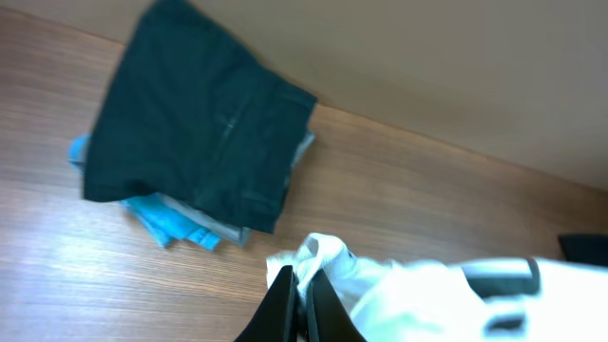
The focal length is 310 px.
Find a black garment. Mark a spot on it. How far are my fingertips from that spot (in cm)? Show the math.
Where the fingertips would meet: at (301, 281), depth ~ 9.5 cm
Black garment: at (197, 137), depth ~ 38.4 cm
Forward = object depth - fingertip depth = 38.4 - 9.5 = 28.9 cm
Right of the fingertips ~ -13.2 cm
Down from the fingertips ~ -7.7 cm
Straight-line distance = sqrt(forward**2 + right**2 + down**2) = sqrt(28.9**2 + (-13.2)**2 + (-7.7)**2) = 32.7 cm
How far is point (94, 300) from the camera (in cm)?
39.6
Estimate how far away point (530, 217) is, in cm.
70.7
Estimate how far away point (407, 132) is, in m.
0.675
